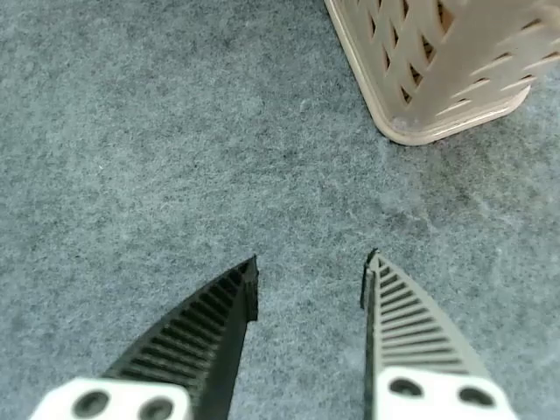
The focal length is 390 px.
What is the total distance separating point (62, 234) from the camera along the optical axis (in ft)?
0.599

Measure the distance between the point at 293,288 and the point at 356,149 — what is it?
68 millimetres

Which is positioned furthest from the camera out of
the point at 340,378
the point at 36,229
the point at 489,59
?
the point at 36,229

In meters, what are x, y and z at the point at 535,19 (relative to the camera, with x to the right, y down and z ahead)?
(0.062, -0.046, 0.095)

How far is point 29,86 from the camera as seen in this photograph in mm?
198

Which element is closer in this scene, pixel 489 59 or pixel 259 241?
pixel 489 59

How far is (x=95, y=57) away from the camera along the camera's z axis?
0.647 feet

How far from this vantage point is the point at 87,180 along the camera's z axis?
0.186m

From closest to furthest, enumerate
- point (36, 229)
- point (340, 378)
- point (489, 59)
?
point (489, 59) → point (340, 378) → point (36, 229)

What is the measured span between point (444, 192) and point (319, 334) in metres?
0.081

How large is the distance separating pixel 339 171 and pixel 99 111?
119 millimetres

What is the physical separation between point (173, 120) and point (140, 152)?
0.022m

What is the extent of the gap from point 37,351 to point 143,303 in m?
0.052

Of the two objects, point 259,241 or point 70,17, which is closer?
point 259,241

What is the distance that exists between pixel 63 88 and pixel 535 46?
0.198m

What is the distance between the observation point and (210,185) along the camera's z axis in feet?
0.592

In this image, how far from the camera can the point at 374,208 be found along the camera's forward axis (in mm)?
172

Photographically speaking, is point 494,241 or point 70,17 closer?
point 494,241

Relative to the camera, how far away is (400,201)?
17.2cm

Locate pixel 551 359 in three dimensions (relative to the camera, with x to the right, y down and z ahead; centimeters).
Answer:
(10.8, 5.9, 15.6)

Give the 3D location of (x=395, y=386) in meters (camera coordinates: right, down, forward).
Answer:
(0.021, 0.032, 0.071)

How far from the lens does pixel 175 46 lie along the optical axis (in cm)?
19.5

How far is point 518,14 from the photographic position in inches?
3.64
